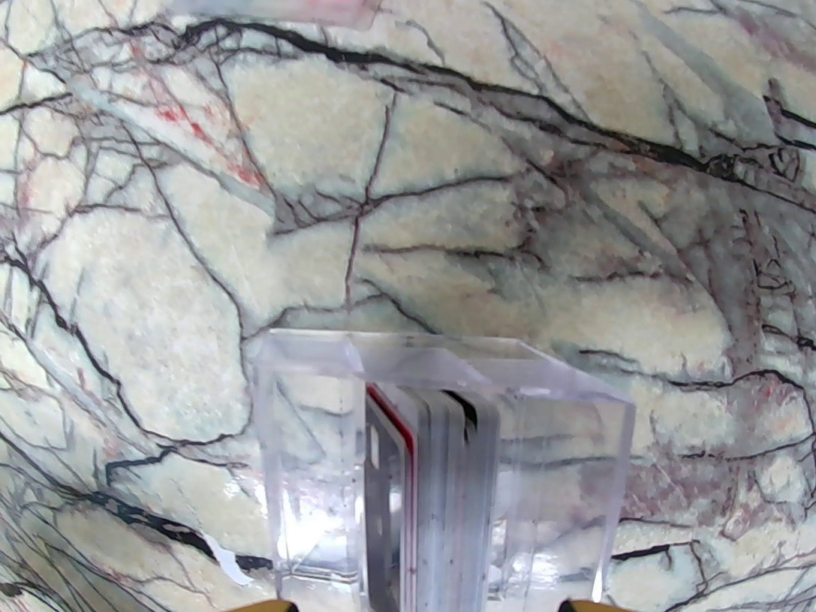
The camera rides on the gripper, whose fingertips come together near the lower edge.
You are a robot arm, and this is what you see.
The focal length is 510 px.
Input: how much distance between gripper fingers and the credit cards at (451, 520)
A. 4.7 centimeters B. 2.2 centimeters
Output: B.
